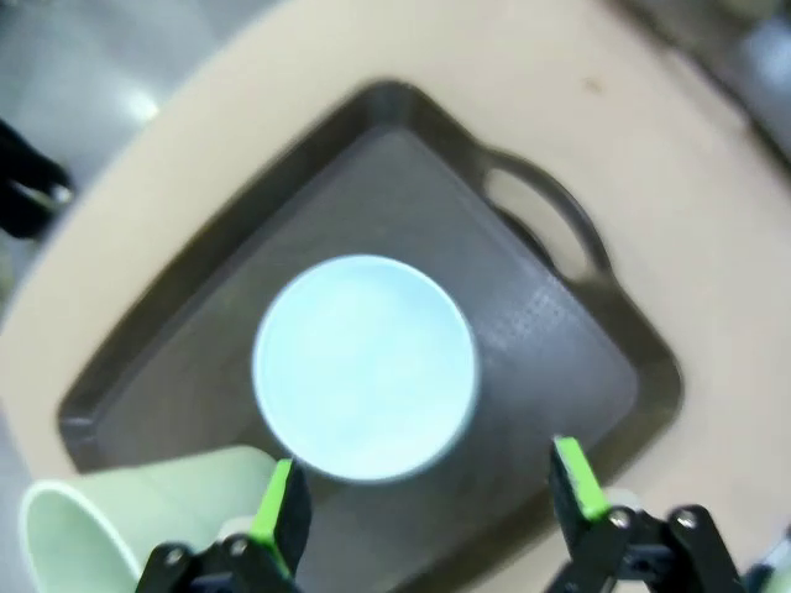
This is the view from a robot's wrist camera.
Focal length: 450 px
Q: Confirm or deny: the light blue bowl located at (366, 358) is wider than 20 centimetres. Reply YES or NO.
A: NO
